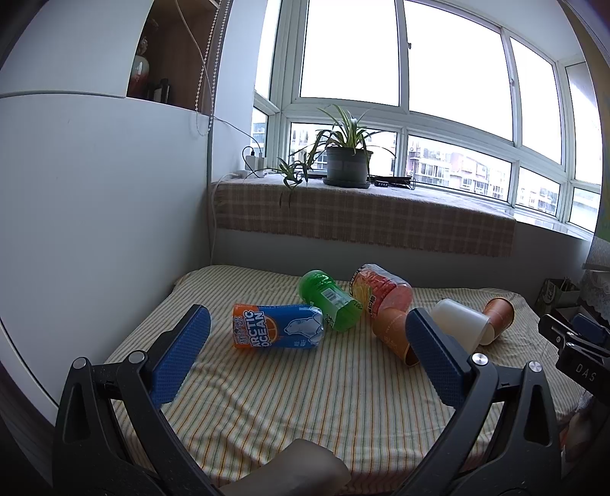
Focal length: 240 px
The camera is separated from pixel (x=134, y=314) by 365 mm.
The distance separating pixel (x=345, y=116) and pixel (x=429, y=139) is roughly 845 mm.
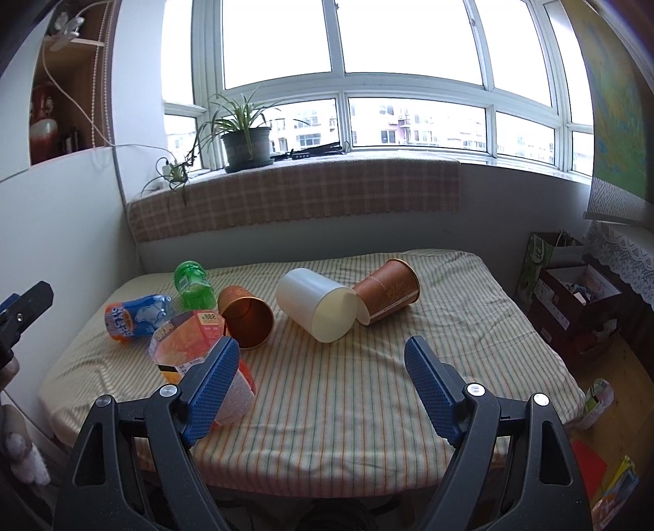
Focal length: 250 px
The camera is separated from pixel (x=148, y=288) by 477 mm.
The distance separating pixel (x=495, y=137) and pixel (x=125, y=221) is roughly 1780 mm.
